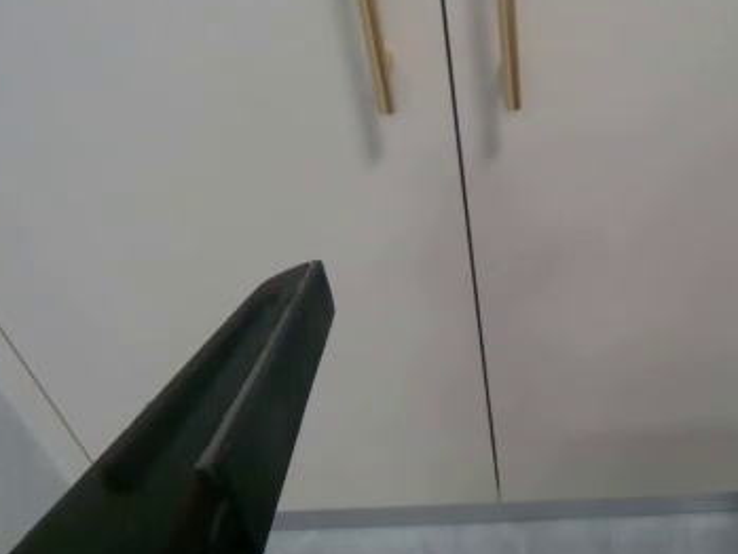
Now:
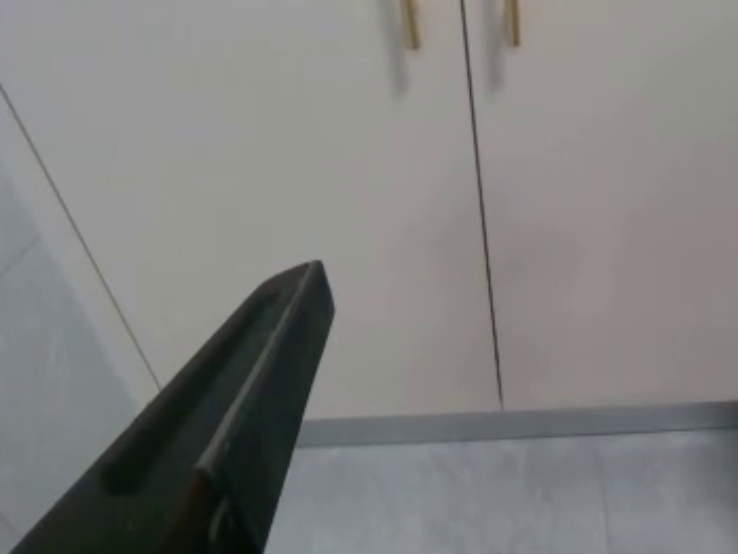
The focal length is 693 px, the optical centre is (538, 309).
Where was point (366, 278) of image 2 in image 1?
[339, 364]
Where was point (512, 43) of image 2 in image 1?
[511, 106]
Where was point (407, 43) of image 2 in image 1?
[379, 106]
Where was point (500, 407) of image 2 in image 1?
[497, 496]
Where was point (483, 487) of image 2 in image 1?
out of view
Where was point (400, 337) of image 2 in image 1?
[381, 426]
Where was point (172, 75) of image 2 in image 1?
[91, 140]
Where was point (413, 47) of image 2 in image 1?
[387, 111]
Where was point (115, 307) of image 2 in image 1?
[44, 397]
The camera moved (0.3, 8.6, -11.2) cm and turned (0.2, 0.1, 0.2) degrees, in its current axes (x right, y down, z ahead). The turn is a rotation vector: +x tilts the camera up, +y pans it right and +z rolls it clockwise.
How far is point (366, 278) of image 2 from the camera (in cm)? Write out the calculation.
In image 1: (339, 364)
Lens distortion: small
With the camera's turn undone = (339, 364) rotated by (-0.2, -0.1, -0.2) degrees = (338, 367)
Disparity in y = 367 - 278 = 89 px
Pixels from centre = 367 - 309 = 58 px
Depth = (focal length * move down - pixels from centre * move ahead) / disparity = (693 * 8.6 - 58 * (-11.2)) / 89 = (5959.8 - (-649.6)) / 89 = 6609.4 / 89 = 74.3 cm
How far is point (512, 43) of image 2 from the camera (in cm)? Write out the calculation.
In image 1: (511, 106)
Lens distortion: small
With the camera's turn undone = (511, 106) rotated by (-0.2, -0.1, -0.2) degrees = (509, 109)
Disparity in y = 109 - 43 = 66 px
Pixels from centre = 109 - 309 = -200 px
Depth = (focal length * move down - pixels from centre * move ahead) / disparity = (693 * 8.6 - (-200) * (-11.2)) / 66 = (5959.8 - 2240) / 66 = 3719.8 / 66 = 56.4 cm
